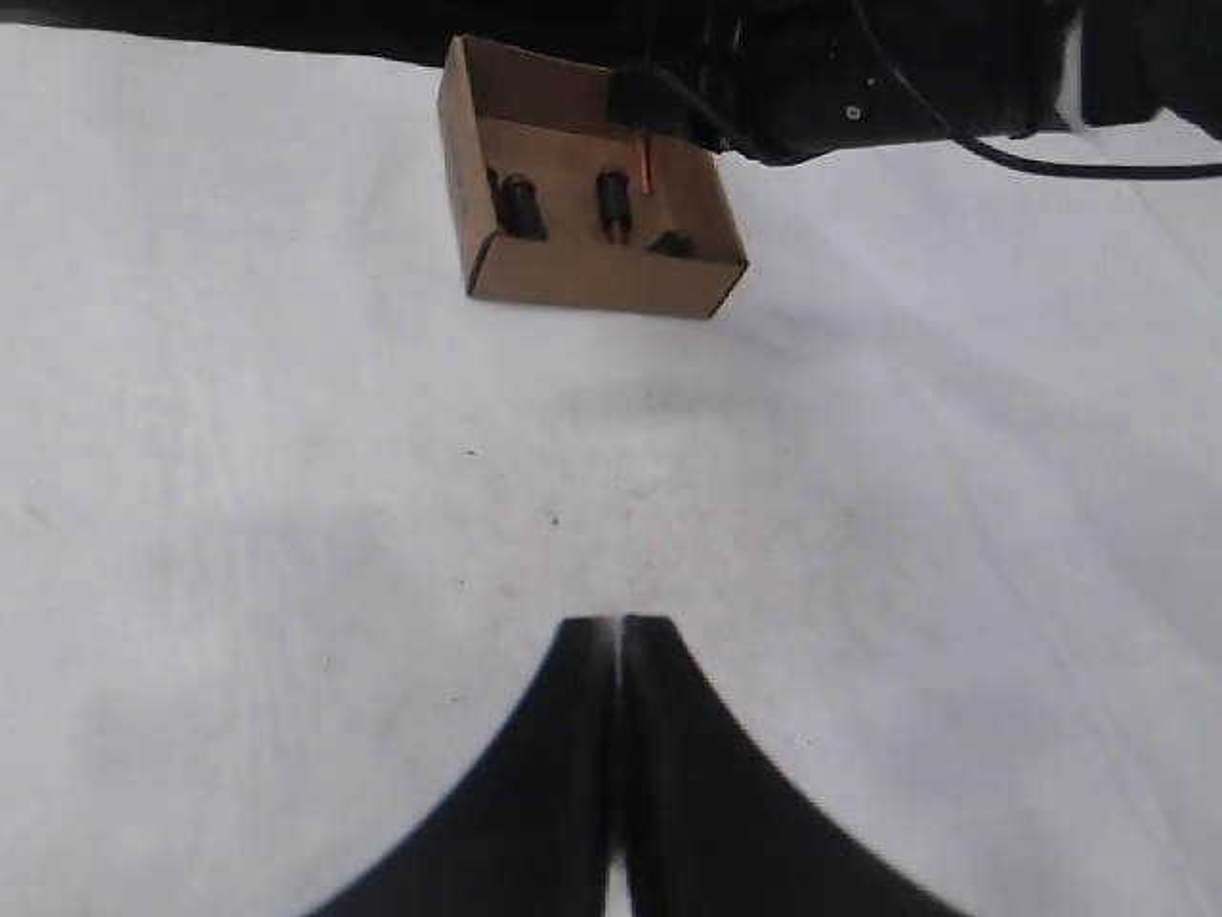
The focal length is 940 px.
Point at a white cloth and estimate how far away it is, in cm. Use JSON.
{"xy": [915, 533], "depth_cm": 52.5}
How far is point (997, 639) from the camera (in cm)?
50.3
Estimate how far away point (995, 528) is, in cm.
55.1
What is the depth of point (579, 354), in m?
0.51
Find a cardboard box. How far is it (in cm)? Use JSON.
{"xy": [583, 190], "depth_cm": 58.6}
